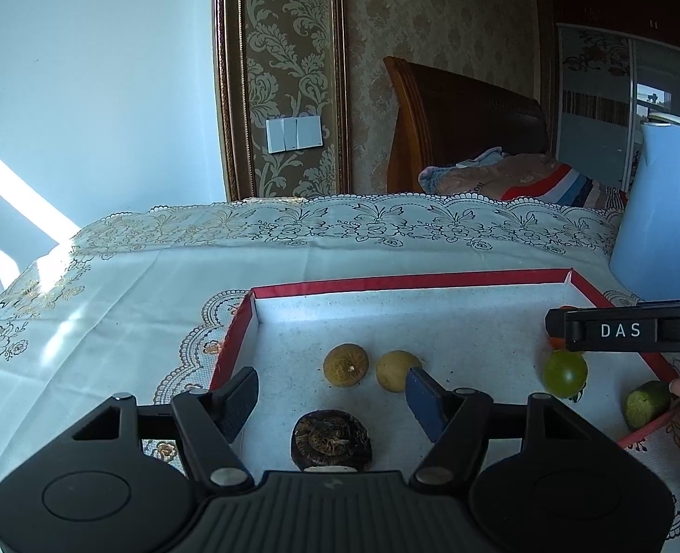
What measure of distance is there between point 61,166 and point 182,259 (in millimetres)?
508

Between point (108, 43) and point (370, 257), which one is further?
point (108, 43)

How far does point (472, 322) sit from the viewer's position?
0.281 m

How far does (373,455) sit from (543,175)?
1.595 meters

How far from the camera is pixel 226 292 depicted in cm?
34.0

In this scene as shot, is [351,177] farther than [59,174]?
Yes

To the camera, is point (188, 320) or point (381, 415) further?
point (188, 320)

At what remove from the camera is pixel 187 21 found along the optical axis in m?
0.603

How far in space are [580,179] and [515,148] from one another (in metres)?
0.430

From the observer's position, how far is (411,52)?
1.136m

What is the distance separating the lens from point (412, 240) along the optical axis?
0.446m

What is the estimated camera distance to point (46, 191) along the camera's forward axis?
56.4 cm

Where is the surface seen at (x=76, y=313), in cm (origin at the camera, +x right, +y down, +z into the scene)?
(-28.9, 3.8, 30.4)

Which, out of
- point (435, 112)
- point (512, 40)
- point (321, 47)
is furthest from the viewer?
point (512, 40)

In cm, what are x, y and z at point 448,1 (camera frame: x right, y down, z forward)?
(49.9, -125.6, 117.8)

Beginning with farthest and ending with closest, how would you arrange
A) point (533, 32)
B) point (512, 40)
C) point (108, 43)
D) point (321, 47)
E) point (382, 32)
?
point (533, 32)
point (512, 40)
point (382, 32)
point (321, 47)
point (108, 43)

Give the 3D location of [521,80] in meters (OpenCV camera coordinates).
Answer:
(1.234, -1.337, 1.883)

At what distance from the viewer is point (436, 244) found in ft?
1.437

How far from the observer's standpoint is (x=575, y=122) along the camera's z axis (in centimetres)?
266.5

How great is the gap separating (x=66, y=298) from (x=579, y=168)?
12.628 feet

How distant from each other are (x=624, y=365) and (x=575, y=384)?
0.302 feet

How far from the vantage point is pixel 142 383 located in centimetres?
22.6

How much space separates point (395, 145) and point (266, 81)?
1.813 feet
